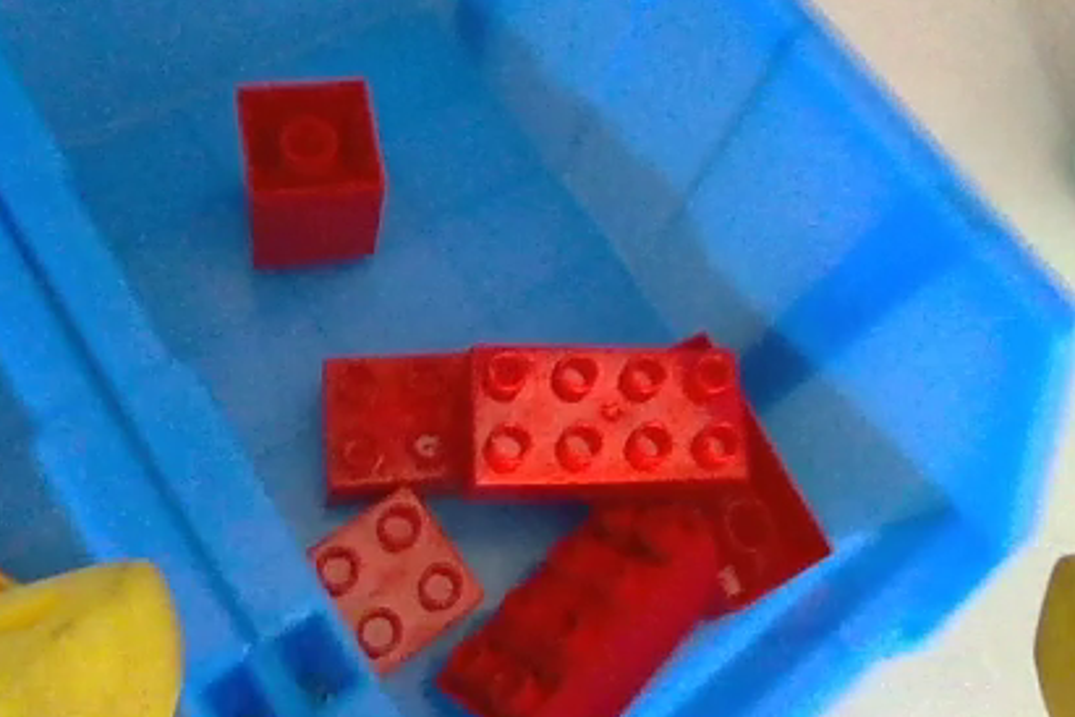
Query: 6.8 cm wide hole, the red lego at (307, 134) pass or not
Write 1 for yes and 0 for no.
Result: 1
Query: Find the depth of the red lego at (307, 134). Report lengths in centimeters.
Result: 24.9
